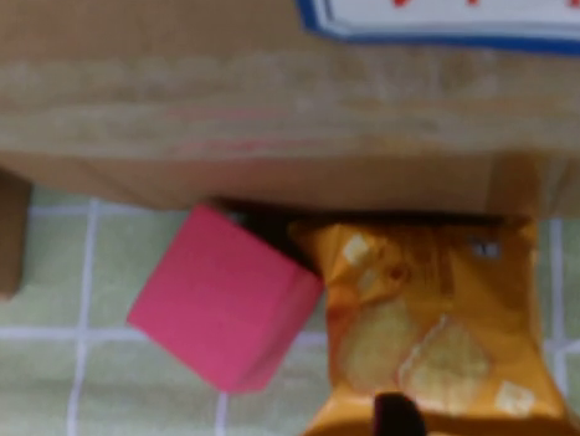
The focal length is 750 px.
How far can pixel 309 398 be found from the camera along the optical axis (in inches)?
9.01

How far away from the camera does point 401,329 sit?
0.186 m

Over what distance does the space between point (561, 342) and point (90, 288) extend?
0.149m

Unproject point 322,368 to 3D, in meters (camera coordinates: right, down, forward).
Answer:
(0.010, 0.046, 0.230)

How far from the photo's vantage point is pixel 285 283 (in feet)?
0.657

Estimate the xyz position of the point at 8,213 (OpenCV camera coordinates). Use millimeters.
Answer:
(-91, -1, 248)

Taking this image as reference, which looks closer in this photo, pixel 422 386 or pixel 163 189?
pixel 422 386

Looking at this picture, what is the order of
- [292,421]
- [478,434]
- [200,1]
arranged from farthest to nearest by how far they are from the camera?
[292,421] → [478,434] → [200,1]

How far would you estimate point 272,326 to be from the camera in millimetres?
200

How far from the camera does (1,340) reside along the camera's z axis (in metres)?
0.253

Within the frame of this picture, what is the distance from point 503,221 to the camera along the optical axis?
0.688ft

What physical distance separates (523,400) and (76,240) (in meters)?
0.155

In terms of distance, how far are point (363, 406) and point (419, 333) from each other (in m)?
0.023

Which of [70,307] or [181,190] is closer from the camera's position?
[181,190]

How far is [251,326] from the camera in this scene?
0.653 ft

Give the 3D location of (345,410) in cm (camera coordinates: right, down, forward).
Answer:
(1.4, 4.7, 18.2)

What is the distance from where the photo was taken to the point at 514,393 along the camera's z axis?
0.563 feet

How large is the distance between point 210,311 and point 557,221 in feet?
0.346

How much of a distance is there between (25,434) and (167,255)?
87 mm

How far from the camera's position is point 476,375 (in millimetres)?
176

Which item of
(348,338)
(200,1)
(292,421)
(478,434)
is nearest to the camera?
(200,1)

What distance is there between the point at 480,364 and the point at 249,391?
0.072m

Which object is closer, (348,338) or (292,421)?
(348,338)
